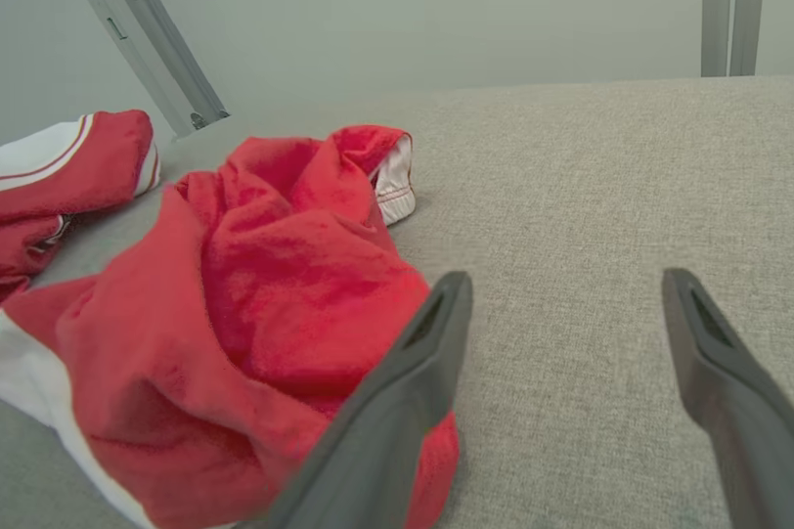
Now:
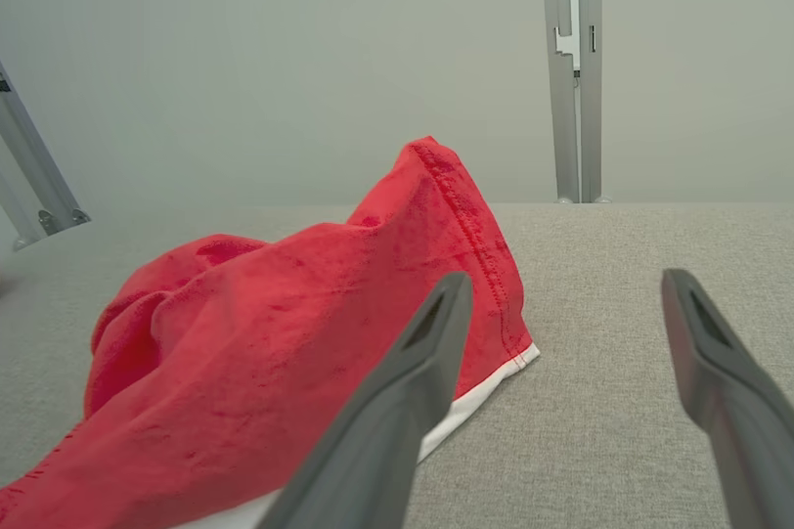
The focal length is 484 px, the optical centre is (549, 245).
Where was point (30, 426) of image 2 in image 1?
hidden
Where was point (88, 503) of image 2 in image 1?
[262, 384]
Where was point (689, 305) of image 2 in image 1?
on the gripper
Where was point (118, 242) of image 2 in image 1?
[262, 129]
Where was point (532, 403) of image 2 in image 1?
[746, 305]
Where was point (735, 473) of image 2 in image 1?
on the gripper
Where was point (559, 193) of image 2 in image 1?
[703, 79]
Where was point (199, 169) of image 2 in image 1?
[326, 65]
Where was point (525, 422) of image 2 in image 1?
[742, 328]
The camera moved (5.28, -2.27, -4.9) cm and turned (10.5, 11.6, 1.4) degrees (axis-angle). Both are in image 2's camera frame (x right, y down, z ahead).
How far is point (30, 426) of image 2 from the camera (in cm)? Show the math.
Match in image 1: hidden, so can't triangulate
Estimated depth ≈ 27.1 cm
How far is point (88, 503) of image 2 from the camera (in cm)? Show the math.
Match in image 1: (262, 384)
Lens distortion: too large to triangulate
Estimated depth ≈ 17.6 cm
